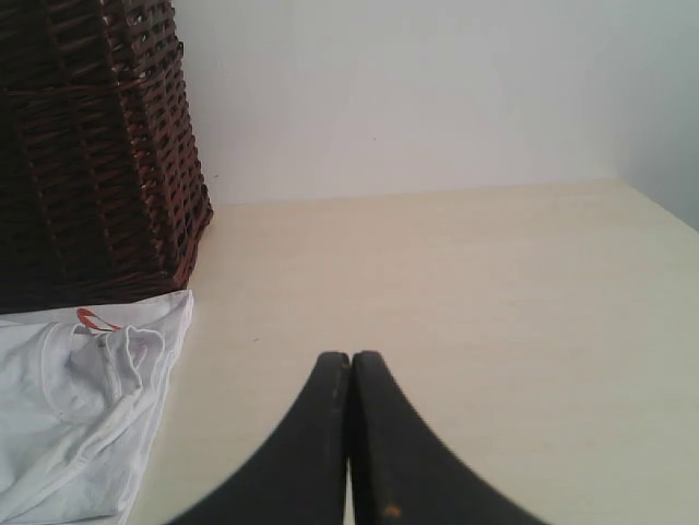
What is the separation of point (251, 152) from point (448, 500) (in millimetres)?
633

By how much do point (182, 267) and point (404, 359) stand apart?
0.775ft

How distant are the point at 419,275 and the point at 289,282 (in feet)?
0.423

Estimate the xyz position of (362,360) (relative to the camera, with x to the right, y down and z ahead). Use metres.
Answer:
(0.003, 0.025, 0.111)

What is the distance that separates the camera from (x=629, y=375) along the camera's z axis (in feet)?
1.312

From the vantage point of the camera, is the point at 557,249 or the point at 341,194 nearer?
the point at 557,249

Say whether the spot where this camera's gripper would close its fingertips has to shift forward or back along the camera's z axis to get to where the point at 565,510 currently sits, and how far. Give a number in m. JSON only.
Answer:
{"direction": "forward", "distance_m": 0.188}

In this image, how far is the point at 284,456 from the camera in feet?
0.249

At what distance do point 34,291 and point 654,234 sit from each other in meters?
0.631

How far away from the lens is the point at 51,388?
1.354 feet

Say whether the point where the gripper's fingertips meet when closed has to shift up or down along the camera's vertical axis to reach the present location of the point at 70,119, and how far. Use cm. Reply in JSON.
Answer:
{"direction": "up", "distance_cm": 12.7}

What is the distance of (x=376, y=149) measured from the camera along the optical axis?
680mm

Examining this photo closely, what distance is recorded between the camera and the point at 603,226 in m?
0.609

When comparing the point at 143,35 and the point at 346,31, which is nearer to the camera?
the point at 143,35

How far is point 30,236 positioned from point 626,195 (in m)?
0.666

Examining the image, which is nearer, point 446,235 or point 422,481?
point 422,481

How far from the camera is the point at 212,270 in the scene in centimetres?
56.0

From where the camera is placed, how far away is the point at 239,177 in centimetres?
68.6

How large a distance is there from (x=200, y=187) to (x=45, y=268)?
0.184 m

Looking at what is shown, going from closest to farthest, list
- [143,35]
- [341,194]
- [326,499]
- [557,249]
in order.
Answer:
1. [326,499]
2. [143,35]
3. [557,249]
4. [341,194]

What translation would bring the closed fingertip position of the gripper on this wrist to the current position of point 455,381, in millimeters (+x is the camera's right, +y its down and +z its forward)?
(79, 72, 281)

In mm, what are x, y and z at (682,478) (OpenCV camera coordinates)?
(199, 143, 323)

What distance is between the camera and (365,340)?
44.8 cm

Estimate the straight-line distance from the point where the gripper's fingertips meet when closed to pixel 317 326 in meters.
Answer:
0.352

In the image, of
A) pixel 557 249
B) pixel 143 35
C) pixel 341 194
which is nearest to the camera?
pixel 143 35

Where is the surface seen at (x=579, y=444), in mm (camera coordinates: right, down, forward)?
(148, 131, 347)

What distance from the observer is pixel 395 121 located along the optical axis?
2.173 feet
